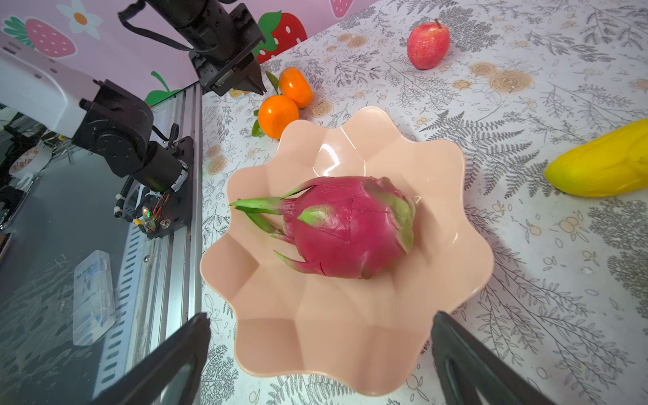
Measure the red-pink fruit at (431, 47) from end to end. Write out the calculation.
Real span ≈ 5.8 cm
Edges: (413, 29), (442, 58)
Span in pixels = √((442 − 413)² + (58 − 29)²) = 41 px
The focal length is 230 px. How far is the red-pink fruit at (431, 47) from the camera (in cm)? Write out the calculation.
Depth = focal length × real span / span in pixels = 230 × 5.8 / 41 = 32.5 cm
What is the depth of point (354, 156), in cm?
27.4
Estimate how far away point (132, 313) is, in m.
0.29
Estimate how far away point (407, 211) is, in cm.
17.3
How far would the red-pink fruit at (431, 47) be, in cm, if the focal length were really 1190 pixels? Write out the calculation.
Depth = focal length × real span / span in pixels = 1190 × 5.8 / 41 = 168.3 cm
